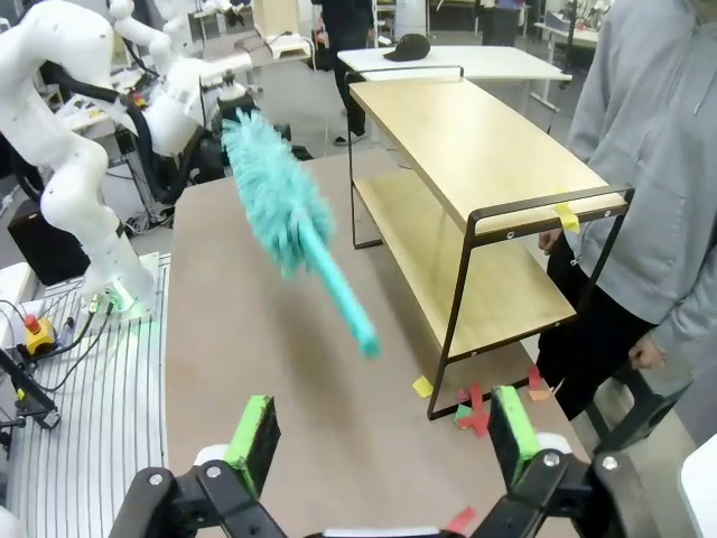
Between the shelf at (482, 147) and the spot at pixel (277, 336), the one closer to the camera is the shelf at (482, 147).
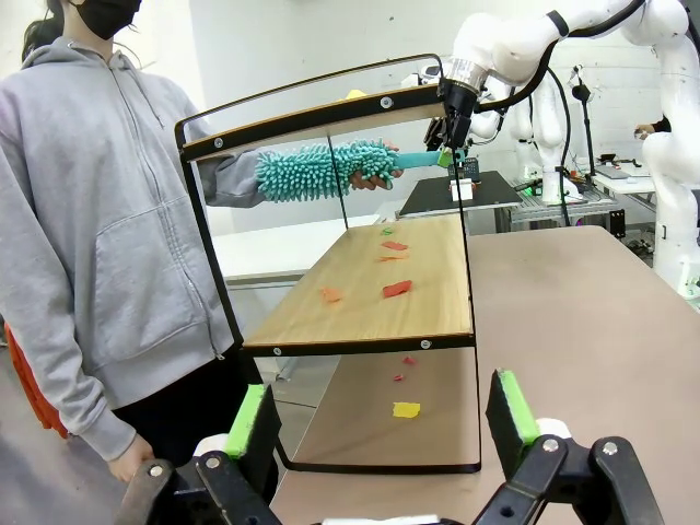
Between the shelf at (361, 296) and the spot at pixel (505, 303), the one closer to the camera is the shelf at (361, 296).
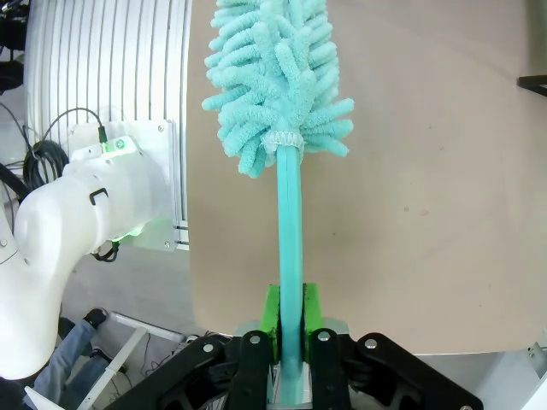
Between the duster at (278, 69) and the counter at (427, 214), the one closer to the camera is the duster.
